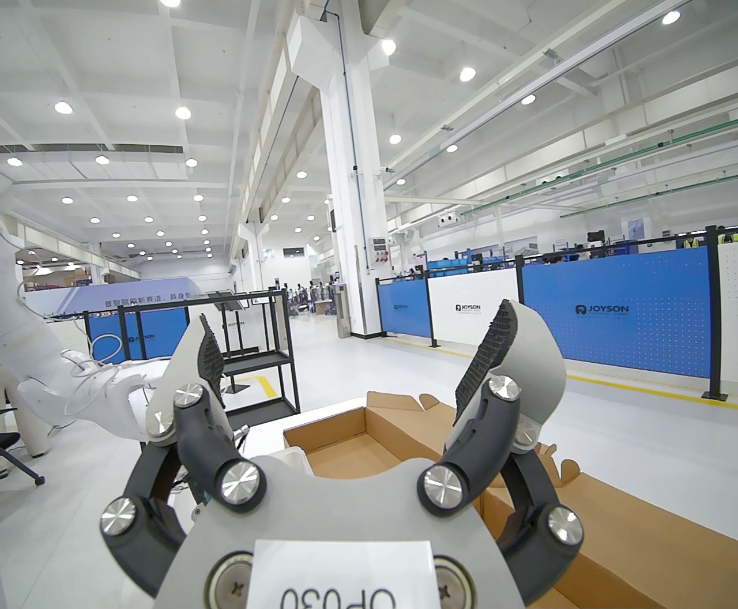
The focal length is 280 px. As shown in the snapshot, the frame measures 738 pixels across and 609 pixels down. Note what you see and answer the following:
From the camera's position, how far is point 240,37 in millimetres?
2866

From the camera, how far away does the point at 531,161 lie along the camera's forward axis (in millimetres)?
4690

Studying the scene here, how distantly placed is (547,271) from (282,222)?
4446 mm

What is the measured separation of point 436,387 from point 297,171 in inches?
149.75

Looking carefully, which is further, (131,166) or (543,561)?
(131,166)

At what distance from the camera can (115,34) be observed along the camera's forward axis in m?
2.433

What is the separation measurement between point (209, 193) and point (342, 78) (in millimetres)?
3610

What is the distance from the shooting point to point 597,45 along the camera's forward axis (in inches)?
104.84

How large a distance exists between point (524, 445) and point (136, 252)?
285.66 inches

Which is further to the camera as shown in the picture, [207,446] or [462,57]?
[462,57]

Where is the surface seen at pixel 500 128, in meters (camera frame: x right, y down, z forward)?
(2.331, -2.692, 4.463)

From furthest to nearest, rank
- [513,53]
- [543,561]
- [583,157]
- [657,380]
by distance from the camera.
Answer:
[583,157], [513,53], [657,380], [543,561]

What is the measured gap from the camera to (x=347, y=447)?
2.054ft

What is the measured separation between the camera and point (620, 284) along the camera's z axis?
1993mm

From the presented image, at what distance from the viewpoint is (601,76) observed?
345.4cm

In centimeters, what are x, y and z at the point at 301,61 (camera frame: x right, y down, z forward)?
(-55.3, -224.1, 264.0)

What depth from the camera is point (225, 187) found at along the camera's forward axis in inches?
203.03

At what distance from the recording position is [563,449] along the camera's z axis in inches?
55.70

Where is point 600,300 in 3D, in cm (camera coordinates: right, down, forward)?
(192.0, 6.8, 211.4)

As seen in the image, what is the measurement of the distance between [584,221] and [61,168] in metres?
7.825

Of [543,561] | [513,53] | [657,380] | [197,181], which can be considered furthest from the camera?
[197,181]

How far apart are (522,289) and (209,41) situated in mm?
4114

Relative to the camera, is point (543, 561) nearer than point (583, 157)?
Yes
